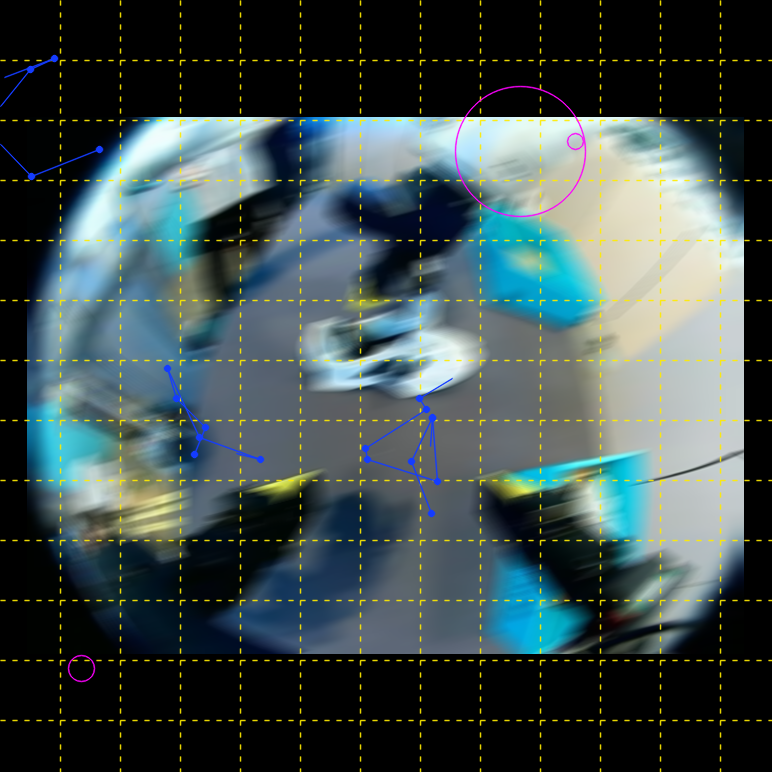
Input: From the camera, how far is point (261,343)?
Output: Looks like 16.2 inches.
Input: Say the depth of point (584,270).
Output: I'd estimate 62.8 inches.
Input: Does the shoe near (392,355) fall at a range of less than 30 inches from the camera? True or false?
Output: true
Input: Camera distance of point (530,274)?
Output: Estimated at 16.7 inches.
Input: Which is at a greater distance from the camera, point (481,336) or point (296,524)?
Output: Point (481,336) lies farther out.
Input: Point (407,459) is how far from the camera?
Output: Estimated at 15.0 inches.
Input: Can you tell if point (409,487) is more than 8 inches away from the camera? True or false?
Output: true
